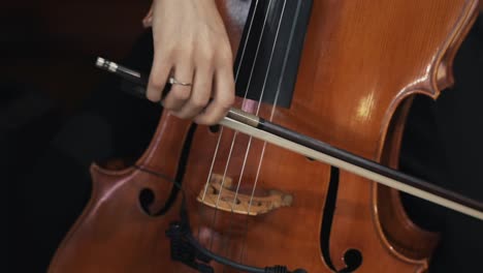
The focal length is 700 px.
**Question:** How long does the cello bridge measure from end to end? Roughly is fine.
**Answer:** ~85 mm

